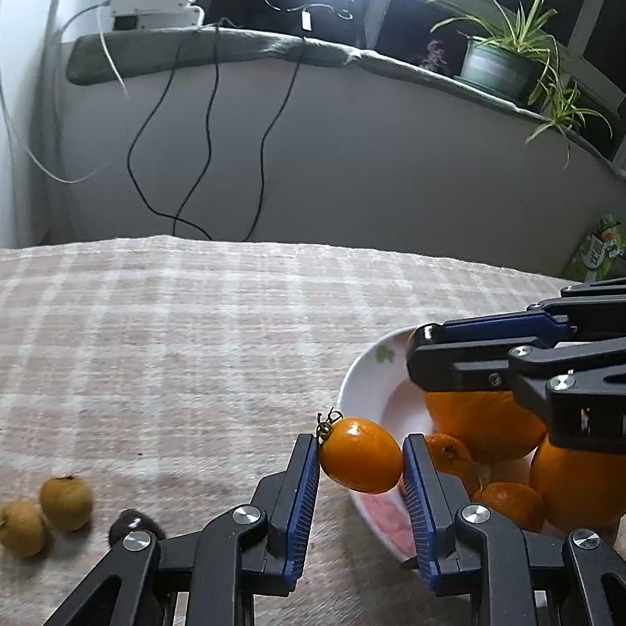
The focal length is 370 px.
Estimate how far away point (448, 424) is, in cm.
17.9
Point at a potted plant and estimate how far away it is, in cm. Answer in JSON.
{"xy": [506, 60], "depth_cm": 49.1}
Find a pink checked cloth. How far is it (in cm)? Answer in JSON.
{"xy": [159, 342], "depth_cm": 20.6}
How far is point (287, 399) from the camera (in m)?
0.21
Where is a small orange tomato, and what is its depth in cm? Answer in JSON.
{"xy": [361, 454], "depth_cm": 11.1}
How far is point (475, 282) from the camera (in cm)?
36.9
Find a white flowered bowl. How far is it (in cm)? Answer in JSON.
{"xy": [363, 372], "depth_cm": 19.3}
